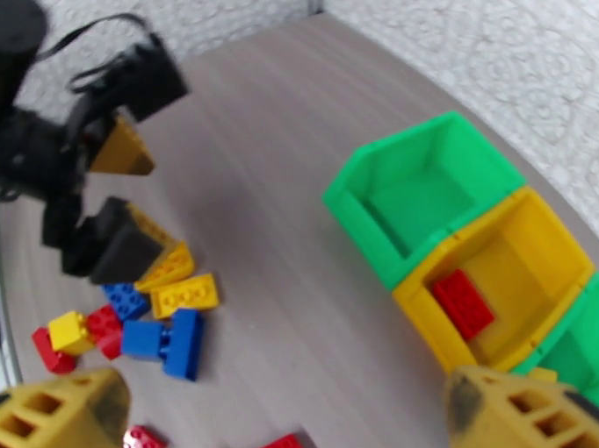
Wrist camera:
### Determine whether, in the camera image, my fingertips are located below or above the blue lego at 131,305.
In the camera image, the fingertips are below the blue lego at 131,305.

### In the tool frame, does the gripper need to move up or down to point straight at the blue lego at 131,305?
You'd move down.

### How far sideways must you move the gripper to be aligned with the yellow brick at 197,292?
Should be 9.1 cm left.

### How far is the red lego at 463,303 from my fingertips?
I estimate 26.8 cm.

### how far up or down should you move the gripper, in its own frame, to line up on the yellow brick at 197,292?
You'd move 13.8 cm down.

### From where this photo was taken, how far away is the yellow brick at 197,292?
Around 34.1 cm.

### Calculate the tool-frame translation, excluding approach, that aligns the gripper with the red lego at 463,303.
Move 15.8 cm right and 12.8 cm down.

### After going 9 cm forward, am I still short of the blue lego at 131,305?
yes

